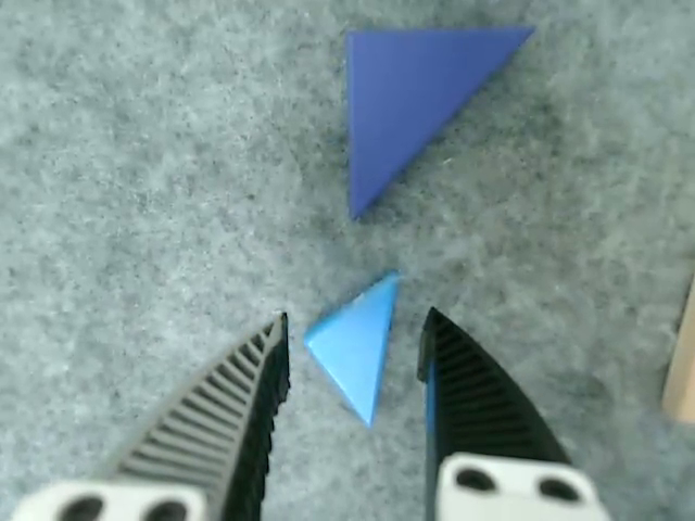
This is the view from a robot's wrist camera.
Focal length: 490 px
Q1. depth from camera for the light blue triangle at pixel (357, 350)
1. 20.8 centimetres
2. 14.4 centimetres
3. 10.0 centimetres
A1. 2

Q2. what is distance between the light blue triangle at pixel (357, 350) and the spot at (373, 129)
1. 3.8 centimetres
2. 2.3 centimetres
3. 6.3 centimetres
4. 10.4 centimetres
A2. 3

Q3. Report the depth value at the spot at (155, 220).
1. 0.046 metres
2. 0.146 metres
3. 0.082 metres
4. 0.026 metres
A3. 2

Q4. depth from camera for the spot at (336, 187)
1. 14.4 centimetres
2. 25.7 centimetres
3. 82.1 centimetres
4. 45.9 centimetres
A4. 1

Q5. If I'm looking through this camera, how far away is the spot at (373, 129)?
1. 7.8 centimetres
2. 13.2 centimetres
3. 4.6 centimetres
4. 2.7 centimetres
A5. 2

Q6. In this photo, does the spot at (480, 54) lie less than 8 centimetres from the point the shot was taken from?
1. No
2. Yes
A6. 1

